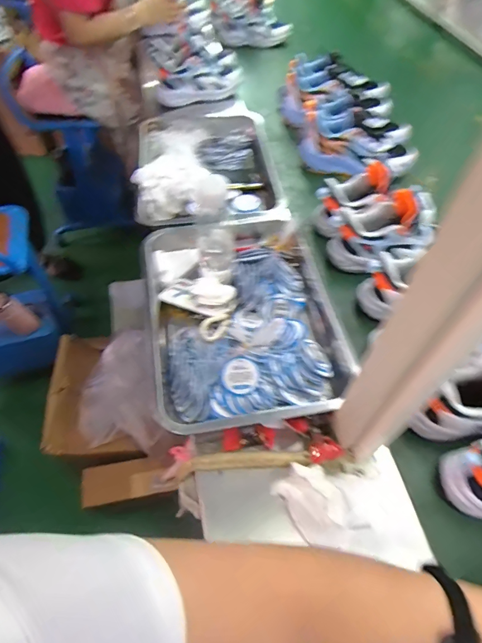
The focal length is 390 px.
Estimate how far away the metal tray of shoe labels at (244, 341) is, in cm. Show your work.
Endpoints: (152, 363), (356, 363)
True size ≈ 30.2 cm
Size in pixels = 356 − 152 = 204 px
Depth = focal length × true size ÷ size in pixels = 390 × 30.2 ÷ 204 = 57.7 cm
